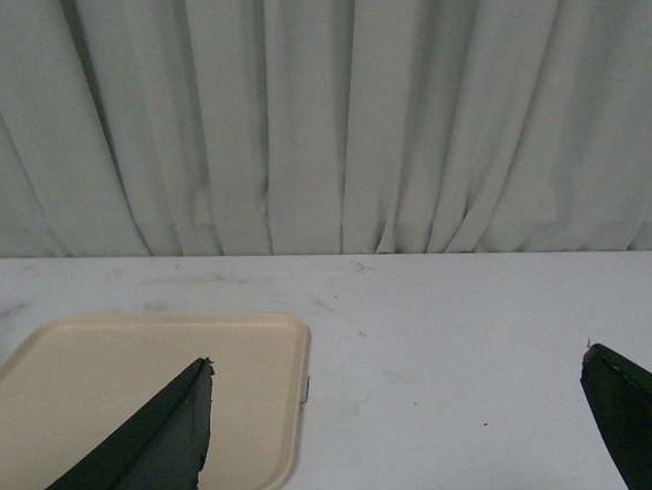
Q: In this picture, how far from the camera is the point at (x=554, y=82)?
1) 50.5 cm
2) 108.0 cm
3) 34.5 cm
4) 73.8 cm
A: 1) 50.5 cm
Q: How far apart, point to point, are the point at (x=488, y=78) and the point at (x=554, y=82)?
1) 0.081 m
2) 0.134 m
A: 1) 0.081 m
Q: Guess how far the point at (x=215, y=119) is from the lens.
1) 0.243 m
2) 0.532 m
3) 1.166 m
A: 2) 0.532 m
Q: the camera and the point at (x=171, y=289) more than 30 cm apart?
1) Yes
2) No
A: 1) Yes
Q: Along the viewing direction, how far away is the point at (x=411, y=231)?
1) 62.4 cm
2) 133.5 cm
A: 1) 62.4 cm
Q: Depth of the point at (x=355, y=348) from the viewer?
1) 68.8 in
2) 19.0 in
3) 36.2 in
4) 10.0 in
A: 2) 19.0 in
